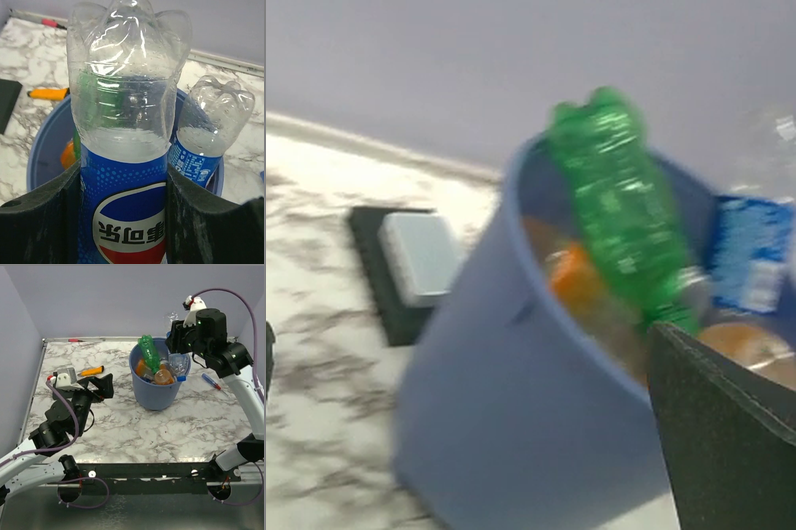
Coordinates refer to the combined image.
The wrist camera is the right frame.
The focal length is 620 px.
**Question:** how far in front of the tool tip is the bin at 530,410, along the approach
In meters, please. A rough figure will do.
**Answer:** 0.07 m.

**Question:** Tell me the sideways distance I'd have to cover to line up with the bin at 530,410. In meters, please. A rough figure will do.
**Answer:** 0.03 m to the right.

